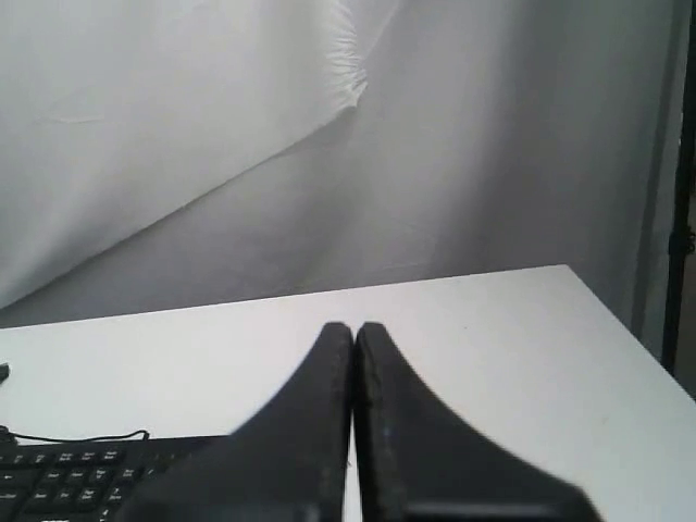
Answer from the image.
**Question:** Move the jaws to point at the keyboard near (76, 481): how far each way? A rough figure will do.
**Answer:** Left by 20cm / down by 23cm

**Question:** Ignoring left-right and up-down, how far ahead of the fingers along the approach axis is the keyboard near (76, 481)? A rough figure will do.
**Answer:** 21cm

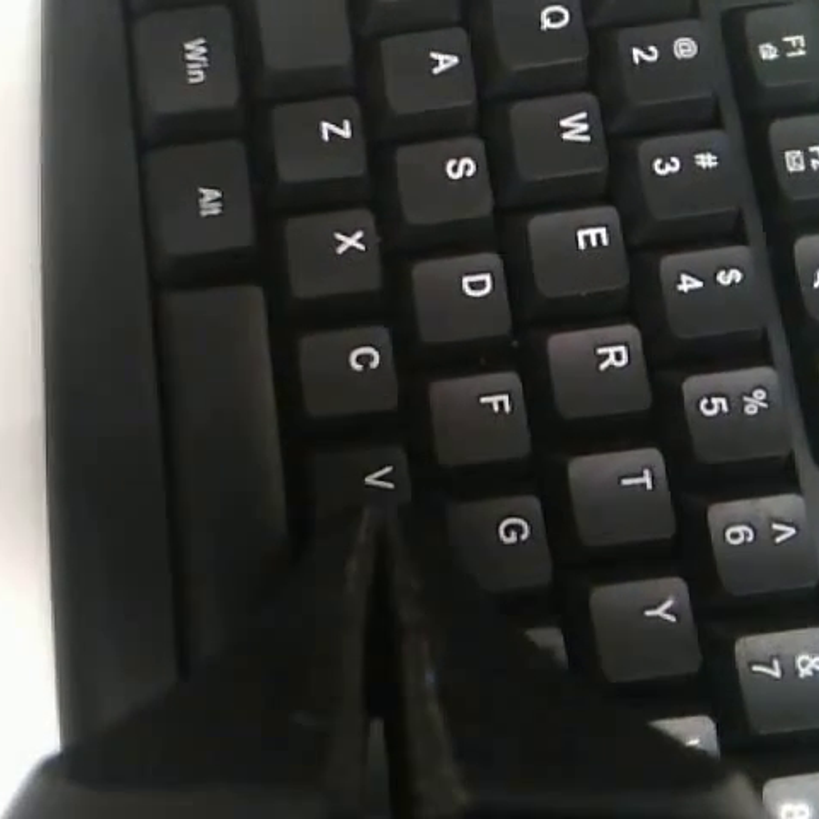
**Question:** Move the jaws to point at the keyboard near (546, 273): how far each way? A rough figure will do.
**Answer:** Right by 3cm / up by 4cm

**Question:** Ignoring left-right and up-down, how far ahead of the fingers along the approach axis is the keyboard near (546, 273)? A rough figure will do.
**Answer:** 3cm

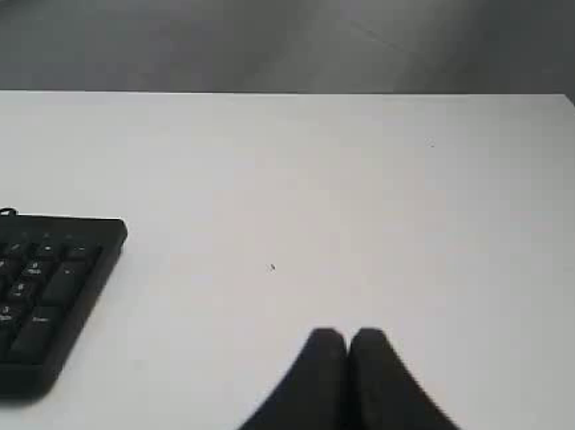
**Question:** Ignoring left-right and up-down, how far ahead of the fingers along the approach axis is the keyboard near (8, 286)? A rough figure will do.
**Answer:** 21cm

